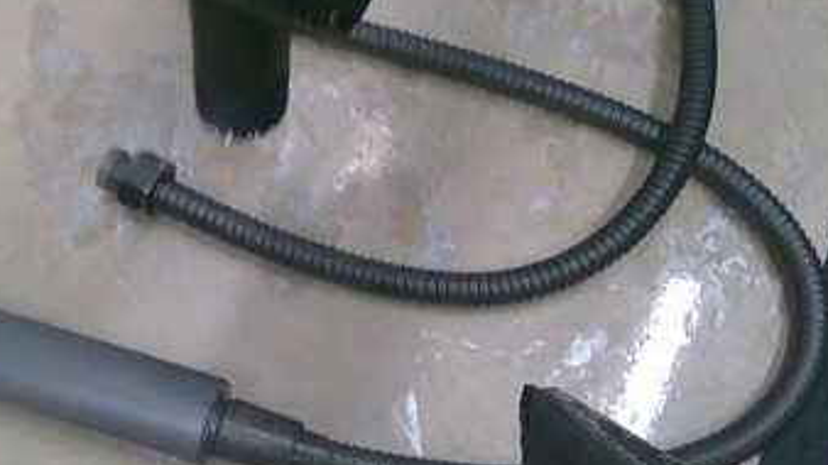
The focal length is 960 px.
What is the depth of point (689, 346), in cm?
35.8
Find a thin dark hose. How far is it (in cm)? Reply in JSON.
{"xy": [679, 148], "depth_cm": 36.0}
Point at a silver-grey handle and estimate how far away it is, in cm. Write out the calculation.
Location: (135, 397)
Opposite edges: (40, 412), (66, 330)
Size in the image = √((66 - 40)² + (412 - 330)²) = 86 px
Real size ≈ 2.9 cm
Distance = focal length × real size / size in the image = 960 × 2.9 / 86 = 32.4 cm
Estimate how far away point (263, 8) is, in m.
0.17
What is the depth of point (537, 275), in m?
0.35
